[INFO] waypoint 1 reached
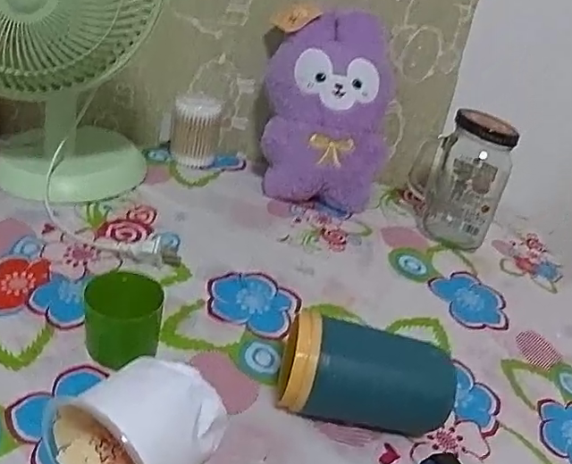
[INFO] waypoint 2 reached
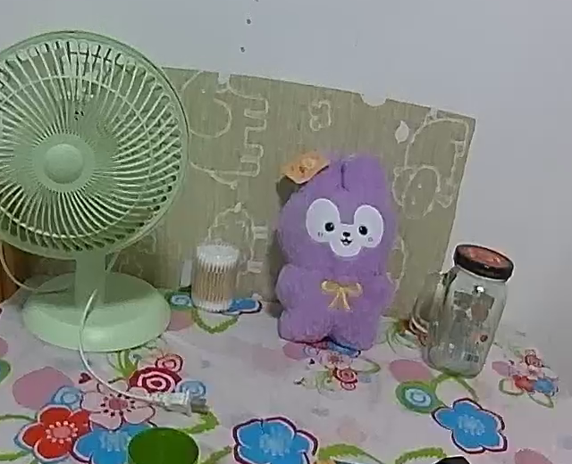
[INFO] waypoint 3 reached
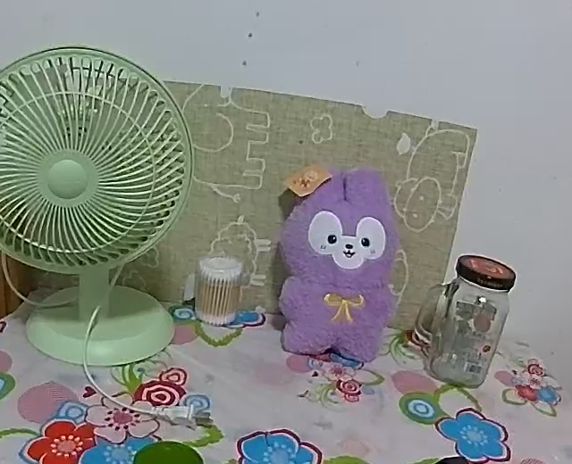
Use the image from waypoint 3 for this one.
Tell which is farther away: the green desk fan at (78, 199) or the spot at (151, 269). the spot at (151, 269)
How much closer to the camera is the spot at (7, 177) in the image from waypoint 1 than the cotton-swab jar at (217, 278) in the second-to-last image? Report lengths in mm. 159 mm
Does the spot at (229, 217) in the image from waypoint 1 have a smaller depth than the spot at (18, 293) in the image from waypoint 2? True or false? true
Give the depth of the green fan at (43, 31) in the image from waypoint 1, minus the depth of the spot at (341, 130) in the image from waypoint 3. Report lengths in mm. -283 mm
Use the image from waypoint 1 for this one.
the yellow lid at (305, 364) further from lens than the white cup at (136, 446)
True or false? true
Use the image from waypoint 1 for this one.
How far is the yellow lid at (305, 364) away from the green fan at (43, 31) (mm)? 320 mm
